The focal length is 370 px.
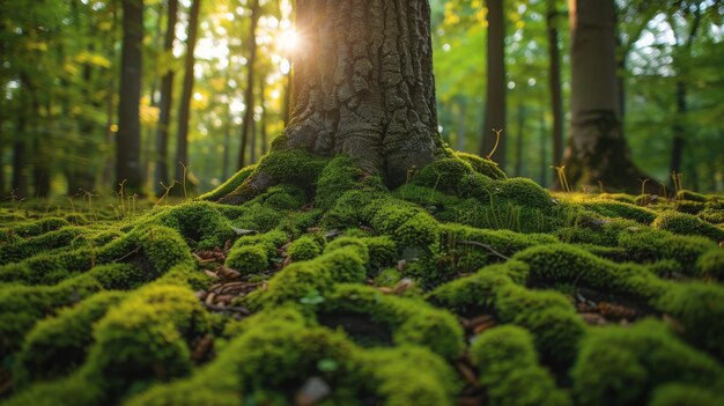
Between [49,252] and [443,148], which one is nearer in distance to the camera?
[49,252]

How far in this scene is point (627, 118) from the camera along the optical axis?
1905 cm

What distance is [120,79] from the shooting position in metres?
7.82

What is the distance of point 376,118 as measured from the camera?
138 inches

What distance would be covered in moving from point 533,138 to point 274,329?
33259 millimetres

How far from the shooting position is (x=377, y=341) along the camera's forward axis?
174 centimetres

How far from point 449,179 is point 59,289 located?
2.87m

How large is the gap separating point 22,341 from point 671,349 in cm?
261

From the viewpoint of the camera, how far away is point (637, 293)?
1.86m

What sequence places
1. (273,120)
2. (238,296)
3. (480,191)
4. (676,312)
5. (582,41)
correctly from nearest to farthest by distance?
(676,312) < (238,296) < (480,191) < (582,41) < (273,120)

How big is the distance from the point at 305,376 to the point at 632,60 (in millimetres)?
20547

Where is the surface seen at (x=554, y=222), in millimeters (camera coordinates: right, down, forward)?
(1536, 157, 2934)

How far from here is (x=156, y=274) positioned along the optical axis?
7.64ft

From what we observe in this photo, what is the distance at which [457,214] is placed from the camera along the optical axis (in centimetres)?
300

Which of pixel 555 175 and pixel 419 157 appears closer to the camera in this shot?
pixel 419 157

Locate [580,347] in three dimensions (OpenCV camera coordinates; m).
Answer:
(0.86, 0.57, 1.46)

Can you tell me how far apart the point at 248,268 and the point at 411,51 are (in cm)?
259

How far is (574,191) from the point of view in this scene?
615 centimetres

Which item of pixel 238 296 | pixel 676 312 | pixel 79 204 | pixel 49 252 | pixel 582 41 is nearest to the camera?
pixel 676 312

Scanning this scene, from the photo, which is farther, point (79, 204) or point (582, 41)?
point (582, 41)

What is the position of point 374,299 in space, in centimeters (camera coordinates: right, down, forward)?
(6, 49, 187)

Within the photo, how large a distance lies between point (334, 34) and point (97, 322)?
303cm

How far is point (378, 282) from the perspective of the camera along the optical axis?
2.16 m
